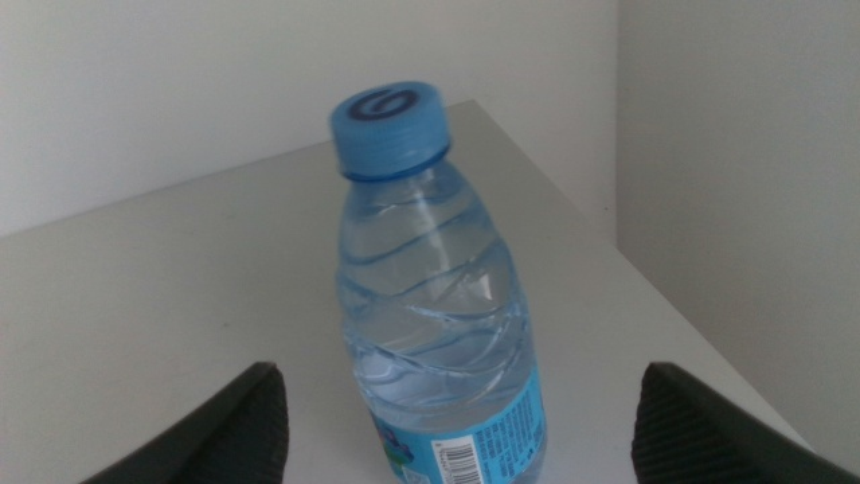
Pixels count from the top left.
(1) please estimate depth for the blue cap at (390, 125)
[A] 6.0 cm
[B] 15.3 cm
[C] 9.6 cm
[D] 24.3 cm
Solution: [B]
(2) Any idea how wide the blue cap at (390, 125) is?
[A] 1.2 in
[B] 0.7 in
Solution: [A]
